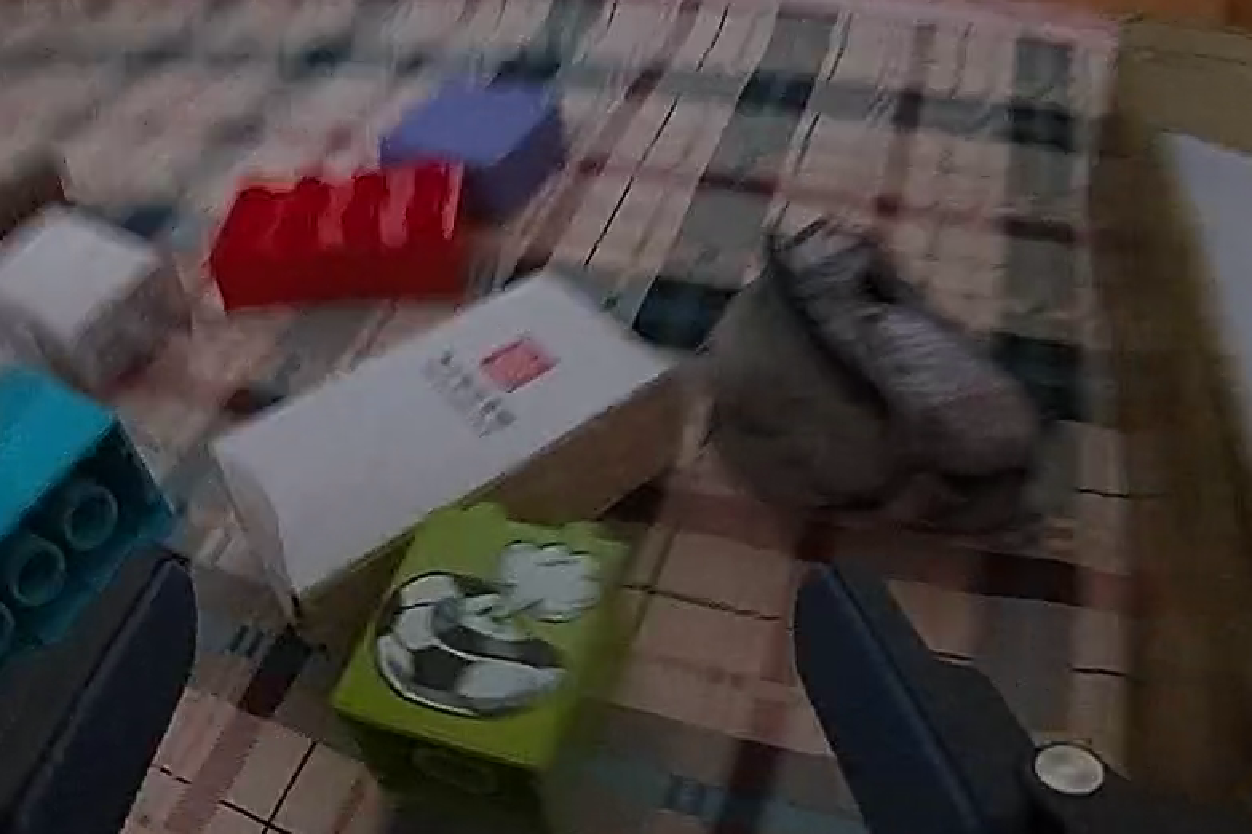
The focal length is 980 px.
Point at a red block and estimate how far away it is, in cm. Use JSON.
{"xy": [377, 232], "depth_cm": 23.7}
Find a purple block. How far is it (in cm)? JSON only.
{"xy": [500, 131], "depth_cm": 26.0}
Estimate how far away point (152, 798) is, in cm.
14.7
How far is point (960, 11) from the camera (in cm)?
31.1
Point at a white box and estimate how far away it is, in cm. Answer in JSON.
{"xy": [537, 405], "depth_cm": 17.3}
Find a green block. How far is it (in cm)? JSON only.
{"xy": [492, 636], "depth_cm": 13.2}
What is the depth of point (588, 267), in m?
0.241
